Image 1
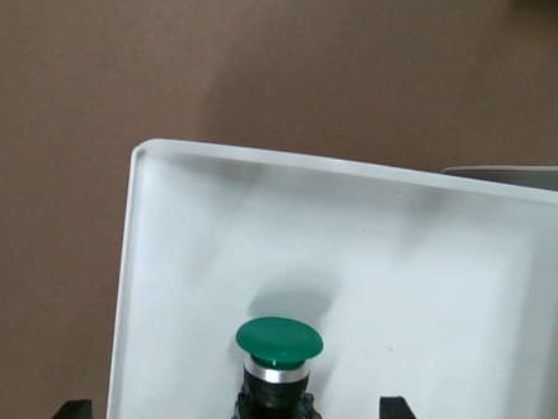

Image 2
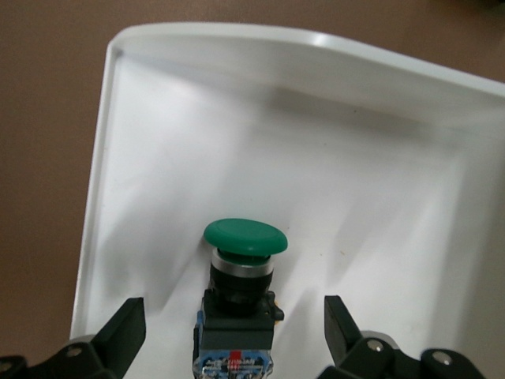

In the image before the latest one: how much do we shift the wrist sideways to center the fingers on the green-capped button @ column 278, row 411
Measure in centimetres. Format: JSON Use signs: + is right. {"right_cm": 1.6}
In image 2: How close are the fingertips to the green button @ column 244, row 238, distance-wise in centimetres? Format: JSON {"answer_cm": 4.9}
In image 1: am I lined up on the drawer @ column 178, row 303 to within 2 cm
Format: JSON {"answer": false}
